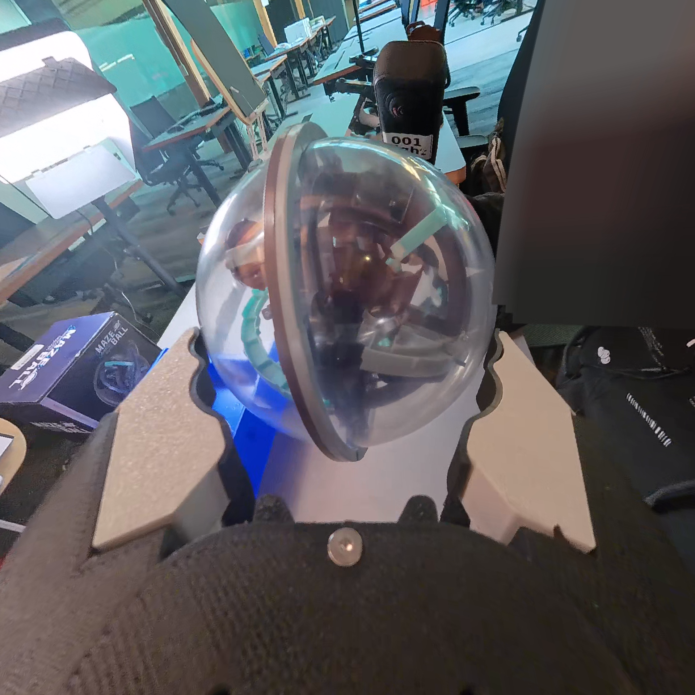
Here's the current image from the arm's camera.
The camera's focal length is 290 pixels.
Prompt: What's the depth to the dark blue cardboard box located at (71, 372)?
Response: roughly 43.0 cm

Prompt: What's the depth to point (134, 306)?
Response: roughly 239.5 cm

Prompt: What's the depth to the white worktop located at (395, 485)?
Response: roughly 35.4 cm

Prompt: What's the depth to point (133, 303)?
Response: roughly 243.1 cm

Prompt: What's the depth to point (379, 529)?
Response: roughly 5.3 cm

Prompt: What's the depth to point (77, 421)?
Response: roughly 43.6 cm

